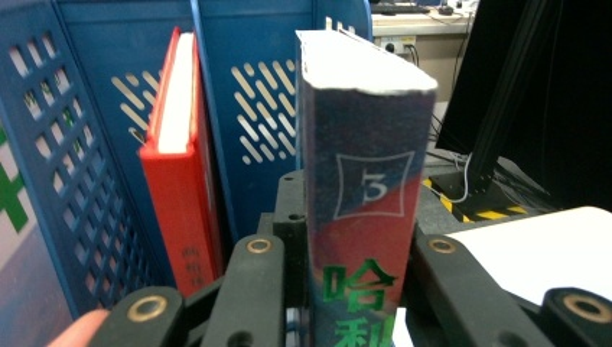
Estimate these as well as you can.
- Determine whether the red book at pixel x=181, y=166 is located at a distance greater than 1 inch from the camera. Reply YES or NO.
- YES
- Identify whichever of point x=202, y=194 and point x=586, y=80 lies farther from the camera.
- Point x=586, y=80
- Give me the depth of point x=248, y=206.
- 11.9 inches
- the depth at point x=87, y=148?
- 7.8 inches
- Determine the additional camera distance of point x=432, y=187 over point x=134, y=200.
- 50.1 inches
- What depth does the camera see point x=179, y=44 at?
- 6.8 inches
